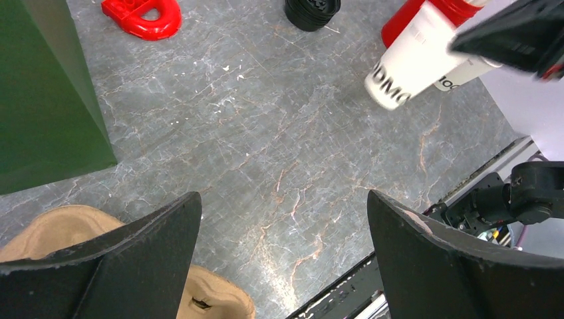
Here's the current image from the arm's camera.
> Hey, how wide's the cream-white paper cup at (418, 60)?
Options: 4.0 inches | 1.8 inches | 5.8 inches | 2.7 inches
2.7 inches
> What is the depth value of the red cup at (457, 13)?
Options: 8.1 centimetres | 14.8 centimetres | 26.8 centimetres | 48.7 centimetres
48.7 centimetres
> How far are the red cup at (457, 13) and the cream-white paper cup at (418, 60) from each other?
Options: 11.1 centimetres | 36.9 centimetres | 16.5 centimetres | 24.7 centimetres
24.7 centimetres
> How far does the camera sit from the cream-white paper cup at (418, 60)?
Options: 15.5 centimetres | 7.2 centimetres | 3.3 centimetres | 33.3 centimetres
33.3 centimetres
